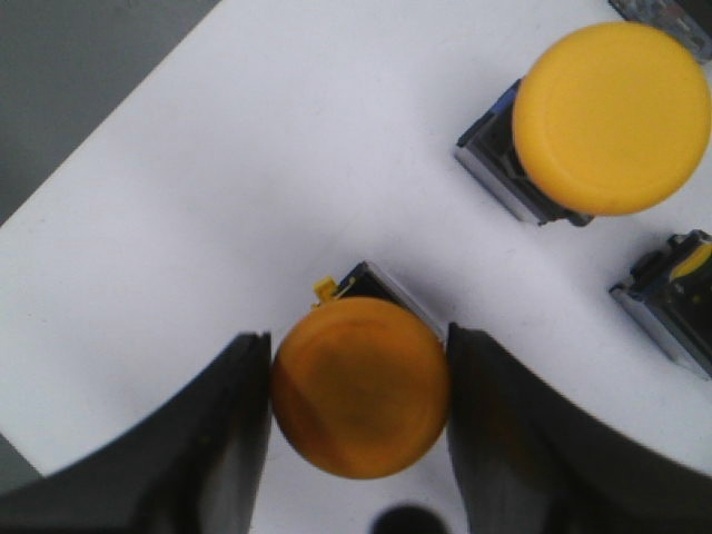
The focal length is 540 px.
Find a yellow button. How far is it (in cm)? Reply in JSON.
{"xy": [358, 385], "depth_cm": 11.2}
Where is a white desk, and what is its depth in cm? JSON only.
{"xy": [223, 200], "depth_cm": 18.8}
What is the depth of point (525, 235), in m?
0.18
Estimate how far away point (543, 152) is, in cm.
10.9
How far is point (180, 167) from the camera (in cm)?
18.8
